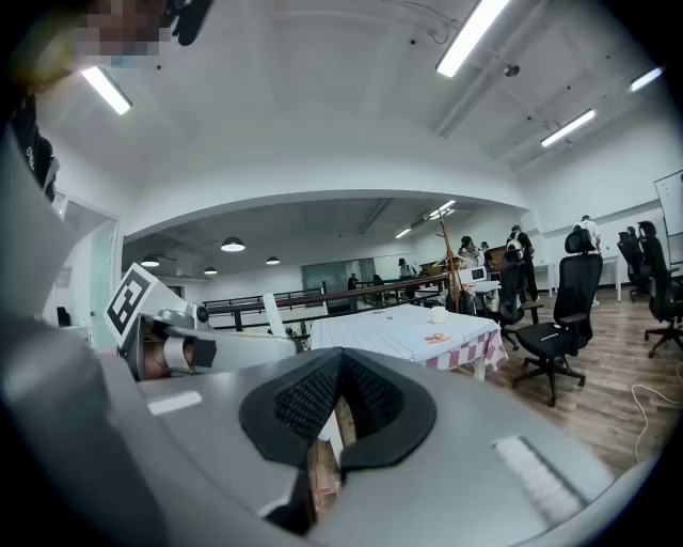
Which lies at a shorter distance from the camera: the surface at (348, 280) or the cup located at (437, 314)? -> the cup located at (437, 314)
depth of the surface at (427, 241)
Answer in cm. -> 630.9 cm
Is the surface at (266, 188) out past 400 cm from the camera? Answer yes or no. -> no
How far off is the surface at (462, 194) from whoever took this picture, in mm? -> 2035 mm
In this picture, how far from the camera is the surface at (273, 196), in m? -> 1.620 m
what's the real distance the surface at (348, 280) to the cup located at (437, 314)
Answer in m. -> 5.149 m
